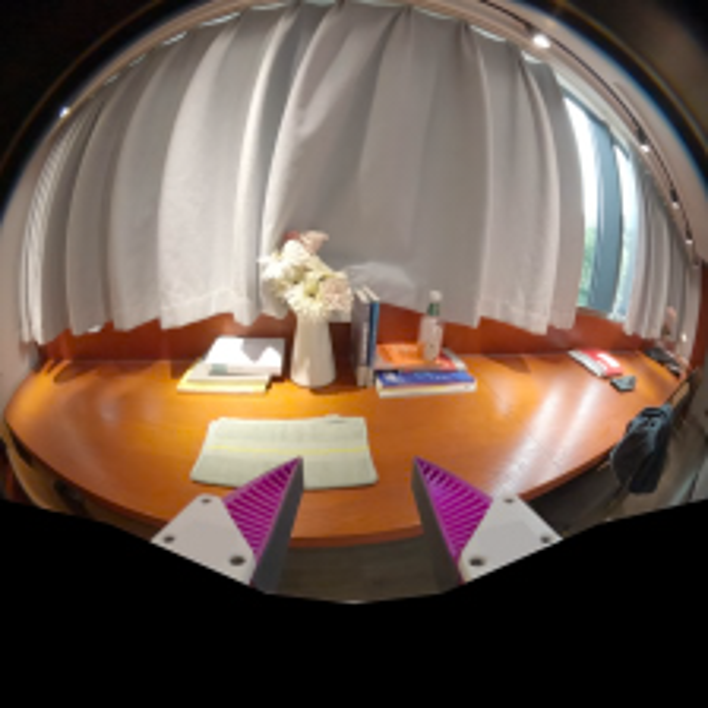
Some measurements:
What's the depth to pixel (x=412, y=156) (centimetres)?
Around 65.7 cm.
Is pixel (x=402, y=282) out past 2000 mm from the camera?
No
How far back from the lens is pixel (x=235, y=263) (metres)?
0.613 m.
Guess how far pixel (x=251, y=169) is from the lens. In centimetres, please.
Approximately 50.8 cm.
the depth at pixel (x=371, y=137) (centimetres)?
60.6 cm.
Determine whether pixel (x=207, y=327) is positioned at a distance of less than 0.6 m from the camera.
No
